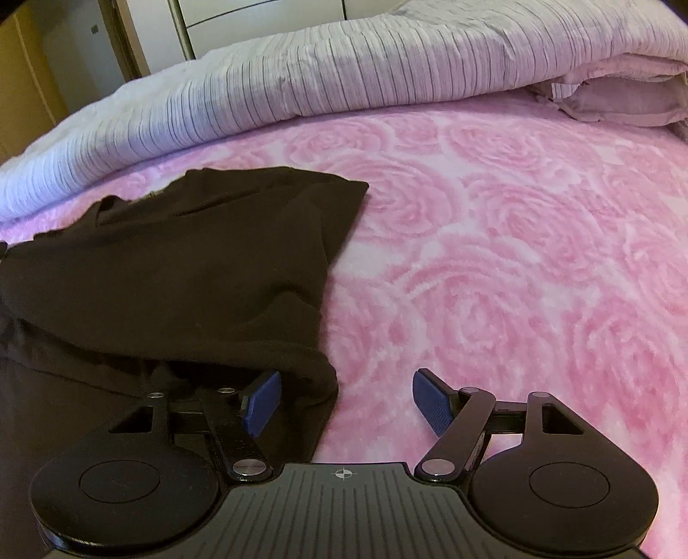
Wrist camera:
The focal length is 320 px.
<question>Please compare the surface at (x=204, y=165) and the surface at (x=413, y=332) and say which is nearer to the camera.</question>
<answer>surface at (x=413, y=332)</answer>
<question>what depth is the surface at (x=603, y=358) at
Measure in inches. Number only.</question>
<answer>6.4</answer>
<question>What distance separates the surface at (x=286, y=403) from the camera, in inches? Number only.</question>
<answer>5.8</answer>
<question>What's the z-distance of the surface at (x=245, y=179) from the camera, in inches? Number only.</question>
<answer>11.1</answer>
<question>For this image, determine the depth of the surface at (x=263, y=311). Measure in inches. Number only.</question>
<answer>7.0</answer>
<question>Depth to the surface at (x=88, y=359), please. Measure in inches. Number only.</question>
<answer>6.7</answer>
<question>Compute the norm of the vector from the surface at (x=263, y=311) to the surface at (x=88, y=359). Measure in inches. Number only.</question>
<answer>5.3</answer>
